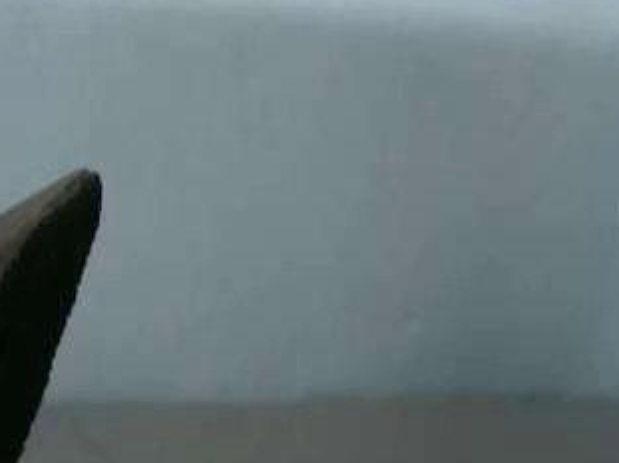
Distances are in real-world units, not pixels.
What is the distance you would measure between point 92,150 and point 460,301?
23.2 cm

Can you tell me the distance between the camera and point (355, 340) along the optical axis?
0.410 metres

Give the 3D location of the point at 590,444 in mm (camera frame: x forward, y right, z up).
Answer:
(459, 198, -113)

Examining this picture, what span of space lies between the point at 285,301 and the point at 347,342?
46mm

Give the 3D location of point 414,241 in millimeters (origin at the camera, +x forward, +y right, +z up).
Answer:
(392, 64, -4)

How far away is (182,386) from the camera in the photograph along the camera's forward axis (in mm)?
413

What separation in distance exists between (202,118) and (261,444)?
17.0cm

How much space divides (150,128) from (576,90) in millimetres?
244

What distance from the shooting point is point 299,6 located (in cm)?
34.5

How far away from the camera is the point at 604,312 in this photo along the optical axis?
0.425 metres

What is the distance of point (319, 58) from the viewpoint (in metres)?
0.352

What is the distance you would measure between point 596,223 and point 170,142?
262mm

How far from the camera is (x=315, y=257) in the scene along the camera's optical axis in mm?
389

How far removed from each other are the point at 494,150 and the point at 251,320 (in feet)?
0.542

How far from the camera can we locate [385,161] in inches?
14.71

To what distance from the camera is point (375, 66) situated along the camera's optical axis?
356 mm

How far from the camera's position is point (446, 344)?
16.42 inches

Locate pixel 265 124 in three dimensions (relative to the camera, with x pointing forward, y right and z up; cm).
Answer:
(36.0, -2.5, 4.5)
